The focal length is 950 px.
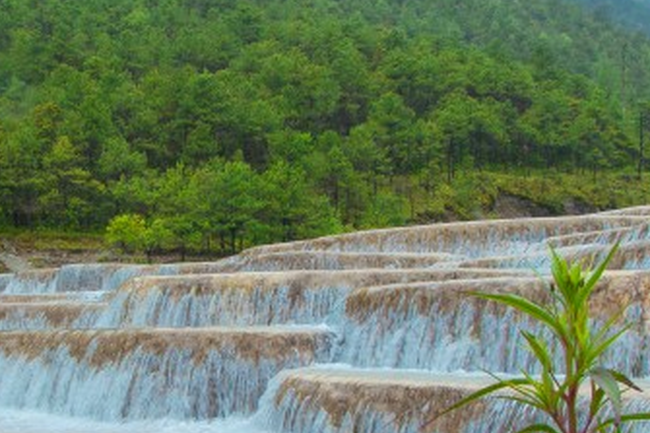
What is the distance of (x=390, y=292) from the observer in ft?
48.2

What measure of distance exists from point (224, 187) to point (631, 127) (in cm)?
4073

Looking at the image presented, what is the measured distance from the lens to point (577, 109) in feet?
252

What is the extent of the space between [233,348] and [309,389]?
243cm

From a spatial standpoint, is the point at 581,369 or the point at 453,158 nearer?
the point at 581,369

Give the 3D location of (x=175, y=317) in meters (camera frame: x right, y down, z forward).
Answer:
(-3.04, 2.05, 19.05)

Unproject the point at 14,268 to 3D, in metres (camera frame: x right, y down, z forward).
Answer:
(-15.56, 2.56, 46.20)

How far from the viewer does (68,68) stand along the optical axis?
77552 millimetres

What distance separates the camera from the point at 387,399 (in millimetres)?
10683

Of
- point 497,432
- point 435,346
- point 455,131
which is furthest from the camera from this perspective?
point 455,131

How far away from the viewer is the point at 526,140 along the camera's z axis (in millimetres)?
74788

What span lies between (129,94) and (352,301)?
189 ft

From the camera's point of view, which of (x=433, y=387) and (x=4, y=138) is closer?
(x=433, y=387)

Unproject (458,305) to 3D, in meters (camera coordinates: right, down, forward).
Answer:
(1.89, 1.30, 13.86)

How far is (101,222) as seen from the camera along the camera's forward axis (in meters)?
56.0

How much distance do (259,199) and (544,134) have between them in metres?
30.5

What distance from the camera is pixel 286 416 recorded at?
1213 cm

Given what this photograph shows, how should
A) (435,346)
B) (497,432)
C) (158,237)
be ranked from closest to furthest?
(497,432) → (435,346) → (158,237)

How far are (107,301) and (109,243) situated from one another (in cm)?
3212

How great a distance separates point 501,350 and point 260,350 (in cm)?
342

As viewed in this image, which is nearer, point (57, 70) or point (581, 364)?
point (581, 364)

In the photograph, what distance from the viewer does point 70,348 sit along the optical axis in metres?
15.7

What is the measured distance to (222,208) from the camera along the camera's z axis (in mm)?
49332
